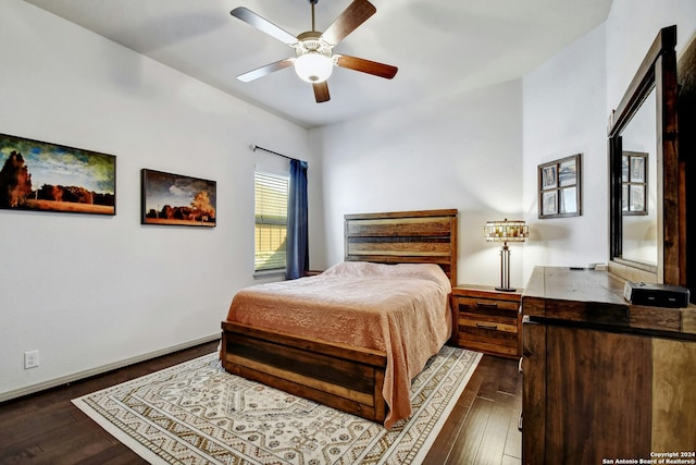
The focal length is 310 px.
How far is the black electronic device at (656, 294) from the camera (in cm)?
88.1
